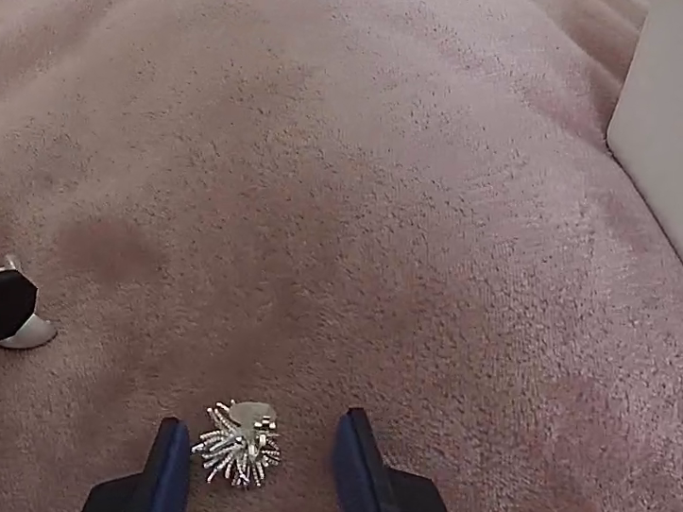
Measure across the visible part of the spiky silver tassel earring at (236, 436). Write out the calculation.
Real size ≈ 1.8 cm
Edge pixels: (234, 485), (238, 402)
Apparent size = √((238 − 234)² + (485 − 402)²) = 83 px
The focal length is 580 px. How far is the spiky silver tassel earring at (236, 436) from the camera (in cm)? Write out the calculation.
Distance from the camera = focal length × real size ÷ apparent size = 580 × 1.8 ÷ 83 = 12.6 cm
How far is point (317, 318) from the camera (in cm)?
13.5
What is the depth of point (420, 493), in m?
0.090
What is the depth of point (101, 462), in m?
0.116
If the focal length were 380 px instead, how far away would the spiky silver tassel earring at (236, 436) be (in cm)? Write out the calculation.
Distance from the camera = focal length × real size ÷ apparent size = 380 × 1.8 ÷ 83 = 8.2 cm
